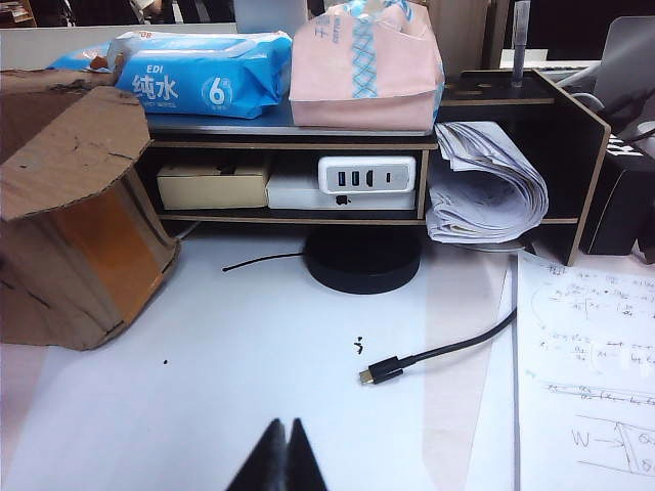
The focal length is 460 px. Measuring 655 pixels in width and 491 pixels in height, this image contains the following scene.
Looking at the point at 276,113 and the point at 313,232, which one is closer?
the point at 276,113

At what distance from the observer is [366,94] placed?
0.335 metres

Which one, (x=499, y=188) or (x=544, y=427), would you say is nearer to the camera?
(x=544, y=427)

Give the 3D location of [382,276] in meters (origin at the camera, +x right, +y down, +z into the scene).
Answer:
(0.039, 0.026, 0.371)

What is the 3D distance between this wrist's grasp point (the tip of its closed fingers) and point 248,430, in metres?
0.191

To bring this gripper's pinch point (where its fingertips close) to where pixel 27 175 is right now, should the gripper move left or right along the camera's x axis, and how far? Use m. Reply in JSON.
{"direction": "left", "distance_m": 0.140}

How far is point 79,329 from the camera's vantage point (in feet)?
1.003

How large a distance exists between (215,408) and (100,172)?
15.1 cm

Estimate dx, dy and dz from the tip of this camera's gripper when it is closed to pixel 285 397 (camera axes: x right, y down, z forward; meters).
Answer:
(-0.021, 0.058, 0.193)

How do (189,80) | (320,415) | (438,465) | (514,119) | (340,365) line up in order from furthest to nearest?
(514,119), (189,80), (340,365), (320,415), (438,465)

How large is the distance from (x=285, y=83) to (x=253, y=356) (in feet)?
0.746

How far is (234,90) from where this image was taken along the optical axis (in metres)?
0.361

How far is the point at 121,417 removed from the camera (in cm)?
27.8

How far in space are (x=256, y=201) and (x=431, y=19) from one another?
0.961ft

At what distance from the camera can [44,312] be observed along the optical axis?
293mm

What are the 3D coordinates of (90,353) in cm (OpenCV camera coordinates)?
(-16.8, 7.6, 32.4)

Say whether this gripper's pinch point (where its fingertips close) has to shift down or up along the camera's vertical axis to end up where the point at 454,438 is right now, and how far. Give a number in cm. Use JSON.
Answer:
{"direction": "down", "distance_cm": 7.2}

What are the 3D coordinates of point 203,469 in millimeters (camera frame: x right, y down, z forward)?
(-69, 120, 249)

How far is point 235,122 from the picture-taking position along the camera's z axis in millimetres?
371

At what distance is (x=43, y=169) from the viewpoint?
0.230 meters

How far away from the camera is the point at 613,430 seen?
263mm

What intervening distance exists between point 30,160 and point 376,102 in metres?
0.218

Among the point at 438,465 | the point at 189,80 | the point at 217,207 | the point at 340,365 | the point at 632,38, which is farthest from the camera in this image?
the point at 632,38

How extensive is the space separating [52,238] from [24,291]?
4.1 cm

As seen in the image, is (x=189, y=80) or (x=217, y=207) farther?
(x=217, y=207)

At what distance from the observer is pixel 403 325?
34.4cm

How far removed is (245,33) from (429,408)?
0.397 m
